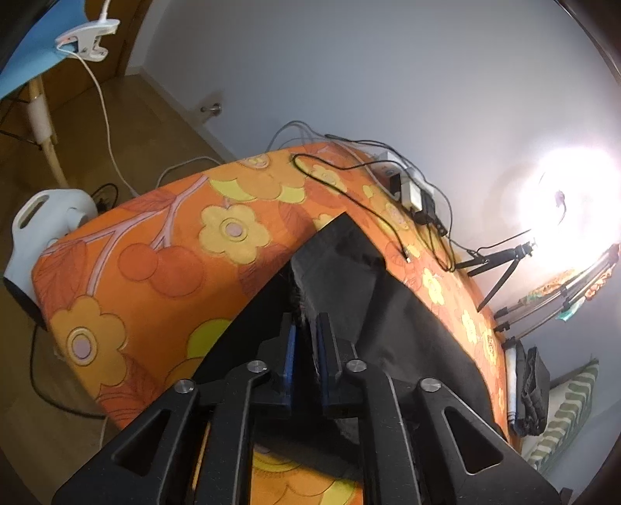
(1) Give me the direct distance from pixel (261, 316) to pixel (361, 217).
(A) 12 centimeters
(B) 45 centimeters
(C) 23 centimeters
Solution: C
(2) how far is pixel (136, 272) from pixel (341, 119) in real life
(A) 35 centimeters
(B) 58 centimeters
Solution: B
(3) Give an estimate of the distance between pixel (199, 145) and pixel (454, 257).
(A) 609 centimeters
(B) 322 centimeters
(C) 90 centimeters
(D) 170 centimeters
Solution: C
